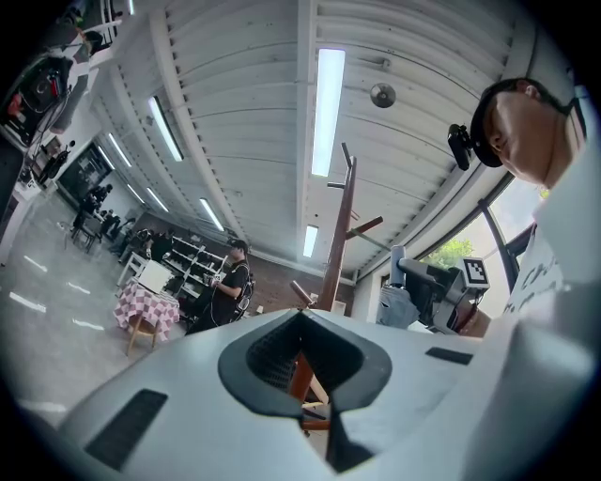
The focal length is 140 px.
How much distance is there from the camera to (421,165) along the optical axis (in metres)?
1.296

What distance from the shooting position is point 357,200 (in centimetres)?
209.1

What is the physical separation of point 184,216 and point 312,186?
15.667 ft

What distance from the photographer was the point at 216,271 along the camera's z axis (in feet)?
12.340

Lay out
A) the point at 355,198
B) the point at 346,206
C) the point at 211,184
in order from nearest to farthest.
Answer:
the point at 346,206
the point at 355,198
the point at 211,184

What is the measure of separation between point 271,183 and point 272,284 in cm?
293.9

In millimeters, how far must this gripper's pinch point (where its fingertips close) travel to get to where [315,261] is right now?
4352

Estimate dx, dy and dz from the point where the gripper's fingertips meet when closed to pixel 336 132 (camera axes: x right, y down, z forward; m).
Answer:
(0.414, -1.311, 1.275)

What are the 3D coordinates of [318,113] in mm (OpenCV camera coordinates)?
(163, -1124, 989)

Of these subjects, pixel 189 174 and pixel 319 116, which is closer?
pixel 319 116

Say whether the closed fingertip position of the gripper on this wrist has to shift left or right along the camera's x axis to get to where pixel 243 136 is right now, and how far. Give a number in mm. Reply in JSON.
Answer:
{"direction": "left", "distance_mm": 833}

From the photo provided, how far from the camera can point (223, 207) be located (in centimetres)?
322.1

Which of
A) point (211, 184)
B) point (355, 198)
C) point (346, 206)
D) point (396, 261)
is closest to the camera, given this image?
point (396, 261)

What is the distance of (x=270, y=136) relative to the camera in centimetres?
164.3

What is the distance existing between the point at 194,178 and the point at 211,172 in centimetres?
66.7

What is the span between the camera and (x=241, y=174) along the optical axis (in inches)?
93.06

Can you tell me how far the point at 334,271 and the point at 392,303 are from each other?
12.7 centimetres

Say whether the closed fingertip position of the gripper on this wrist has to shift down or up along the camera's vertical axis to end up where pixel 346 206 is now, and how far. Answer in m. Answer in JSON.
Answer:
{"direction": "up", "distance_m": 0.152}

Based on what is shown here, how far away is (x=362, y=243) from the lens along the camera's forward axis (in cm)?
292.3

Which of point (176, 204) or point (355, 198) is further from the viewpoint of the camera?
point (176, 204)

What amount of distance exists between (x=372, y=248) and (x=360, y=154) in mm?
2082

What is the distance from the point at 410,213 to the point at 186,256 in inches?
232.59

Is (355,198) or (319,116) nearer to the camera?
(319,116)

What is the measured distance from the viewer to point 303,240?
10.906ft

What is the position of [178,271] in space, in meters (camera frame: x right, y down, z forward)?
(-3.872, 0.953, 3.674)

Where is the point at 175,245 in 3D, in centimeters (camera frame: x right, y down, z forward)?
(-439.9, 15.6, 404.6)

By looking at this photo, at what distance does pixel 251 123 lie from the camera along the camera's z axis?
1.530m
